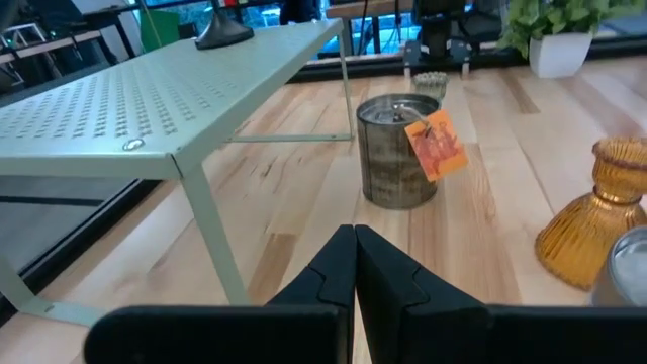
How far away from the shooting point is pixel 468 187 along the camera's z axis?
0.334 meters

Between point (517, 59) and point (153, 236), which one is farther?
point (517, 59)

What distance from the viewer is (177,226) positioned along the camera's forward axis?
350 millimetres

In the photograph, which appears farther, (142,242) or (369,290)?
(142,242)

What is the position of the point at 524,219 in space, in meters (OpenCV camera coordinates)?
(0.173, 0.030, 0.284)

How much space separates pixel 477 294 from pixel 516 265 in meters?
0.043

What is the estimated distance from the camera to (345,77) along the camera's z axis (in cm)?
42.1

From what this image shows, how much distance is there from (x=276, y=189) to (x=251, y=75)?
0.174 m

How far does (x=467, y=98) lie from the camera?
52.4 centimetres

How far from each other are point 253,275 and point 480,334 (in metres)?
0.261

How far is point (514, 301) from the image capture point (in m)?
0.222

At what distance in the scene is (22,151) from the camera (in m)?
0.165

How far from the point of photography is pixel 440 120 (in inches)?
10.43

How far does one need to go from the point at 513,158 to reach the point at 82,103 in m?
0.411

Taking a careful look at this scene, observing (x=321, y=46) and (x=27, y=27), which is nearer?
(x=321, y=46)

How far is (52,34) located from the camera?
315.6 centimetres

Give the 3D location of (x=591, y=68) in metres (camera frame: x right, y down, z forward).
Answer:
(0.453, -0.200, 0.551)
